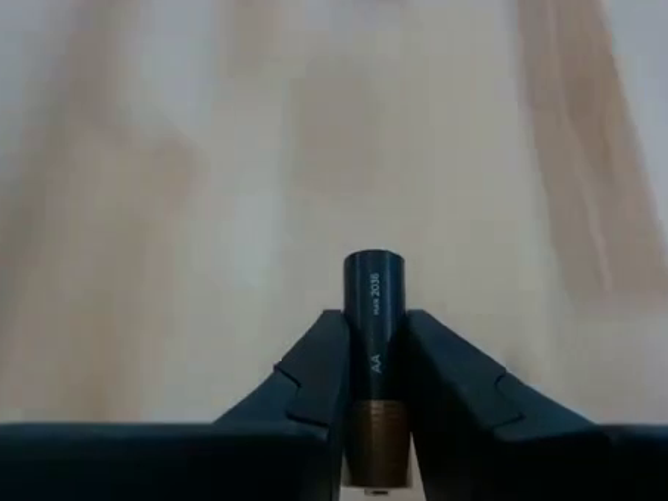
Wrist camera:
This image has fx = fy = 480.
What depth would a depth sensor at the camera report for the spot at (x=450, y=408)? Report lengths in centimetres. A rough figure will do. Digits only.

7

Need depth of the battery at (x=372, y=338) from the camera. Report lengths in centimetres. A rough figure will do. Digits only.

9

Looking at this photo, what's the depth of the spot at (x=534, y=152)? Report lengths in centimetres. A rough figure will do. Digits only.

18

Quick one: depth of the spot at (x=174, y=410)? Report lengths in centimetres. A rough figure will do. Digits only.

14

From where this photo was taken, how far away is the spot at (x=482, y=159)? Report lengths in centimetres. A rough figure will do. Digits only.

18

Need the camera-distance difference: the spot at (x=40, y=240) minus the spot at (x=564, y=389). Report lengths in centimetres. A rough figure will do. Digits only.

3

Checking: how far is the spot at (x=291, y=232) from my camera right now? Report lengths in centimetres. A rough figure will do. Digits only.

17

